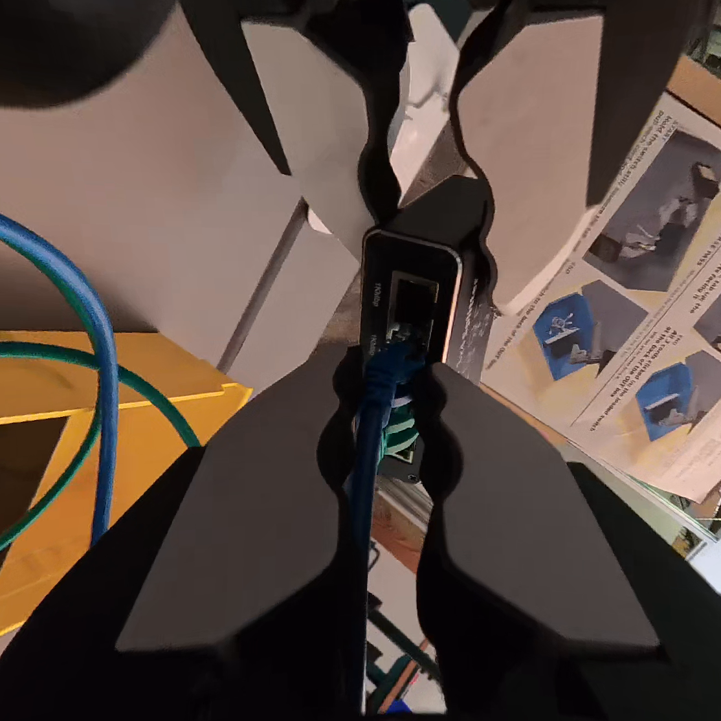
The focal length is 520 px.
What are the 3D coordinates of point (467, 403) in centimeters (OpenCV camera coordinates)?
(2.3, 1.0, 10.7)

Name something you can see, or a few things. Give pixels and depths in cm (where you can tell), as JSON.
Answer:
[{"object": "blue ethernet cord", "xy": [374, 417]}, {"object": "printed instruction sheet", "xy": [687, 310], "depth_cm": 44.8}]

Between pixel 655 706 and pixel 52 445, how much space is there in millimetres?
376

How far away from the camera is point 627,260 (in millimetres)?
448

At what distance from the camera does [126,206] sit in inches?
15.17

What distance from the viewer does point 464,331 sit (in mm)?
147

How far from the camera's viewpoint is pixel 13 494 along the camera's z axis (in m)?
0.37

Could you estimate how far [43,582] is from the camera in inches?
16.99

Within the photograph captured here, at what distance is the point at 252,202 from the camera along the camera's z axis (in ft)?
1.57

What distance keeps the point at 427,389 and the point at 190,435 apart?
0.24 metres

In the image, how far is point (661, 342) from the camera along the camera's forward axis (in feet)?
1.50

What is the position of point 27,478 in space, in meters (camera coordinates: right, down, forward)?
(-0.220, 0.082, 0.363)

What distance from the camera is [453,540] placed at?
7.5 centimetres

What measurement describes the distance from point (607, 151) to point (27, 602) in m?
0.49

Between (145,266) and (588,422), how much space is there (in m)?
0.42
